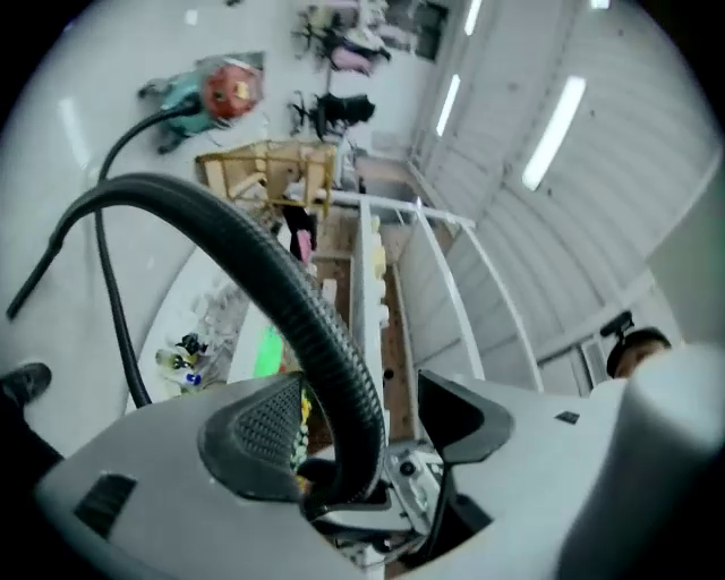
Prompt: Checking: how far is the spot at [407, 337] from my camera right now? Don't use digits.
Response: Fifty-one inches

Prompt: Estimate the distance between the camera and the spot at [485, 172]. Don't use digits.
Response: Eighty-seven inches

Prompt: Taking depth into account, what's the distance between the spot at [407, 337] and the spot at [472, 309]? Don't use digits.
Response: Twenty-two inches

